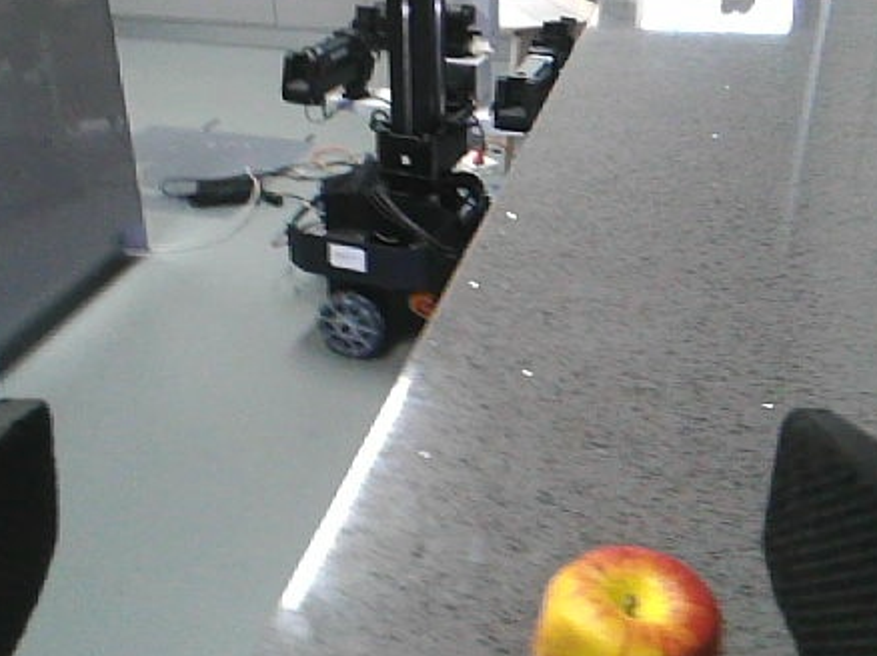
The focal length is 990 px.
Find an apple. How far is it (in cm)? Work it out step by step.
Position in the image: (627, 639)
Edges: (533, 643), (719, 643)
Apparent size = 719 − 533 = 186 px
Real size ≈ 6.8 cm
Distance from the camera = focal length × real size ÷ apparent size = 990 × 6.8 ÷ 186 = 36.2 cm
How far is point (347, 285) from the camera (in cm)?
214.9
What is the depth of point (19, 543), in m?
0.109
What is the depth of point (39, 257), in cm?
223.1
